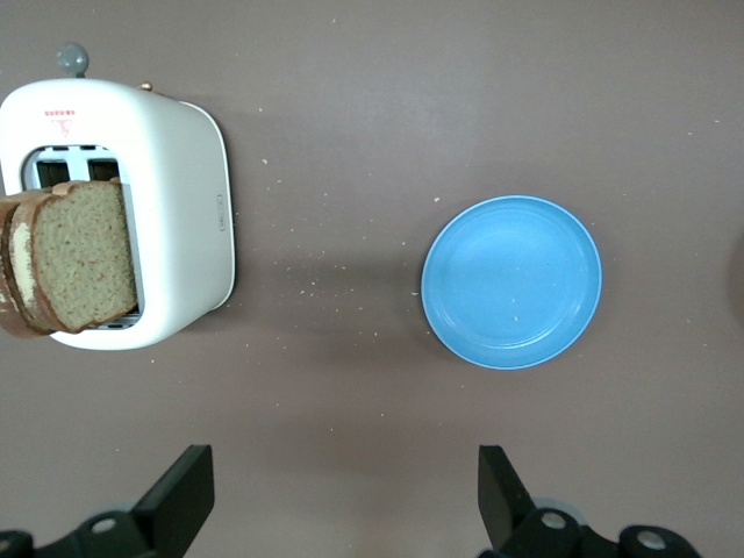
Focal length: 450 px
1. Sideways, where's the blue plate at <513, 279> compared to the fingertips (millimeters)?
Right 167 millimeters
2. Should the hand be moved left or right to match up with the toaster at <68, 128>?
Left
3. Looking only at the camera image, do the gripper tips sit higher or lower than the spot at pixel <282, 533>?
Higher
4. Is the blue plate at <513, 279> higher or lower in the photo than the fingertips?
Higher
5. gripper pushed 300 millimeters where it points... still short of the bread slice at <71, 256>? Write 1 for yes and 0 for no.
0
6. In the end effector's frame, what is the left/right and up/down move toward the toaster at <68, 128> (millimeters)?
Left 226 millimeters; up 165 millimeters
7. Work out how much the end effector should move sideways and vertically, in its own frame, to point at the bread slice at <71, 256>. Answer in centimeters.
Left 20.7 centimeters; up 6.8 centimeters
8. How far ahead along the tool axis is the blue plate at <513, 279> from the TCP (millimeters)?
356 millimeters
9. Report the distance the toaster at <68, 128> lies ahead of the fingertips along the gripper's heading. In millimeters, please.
192 millimeters
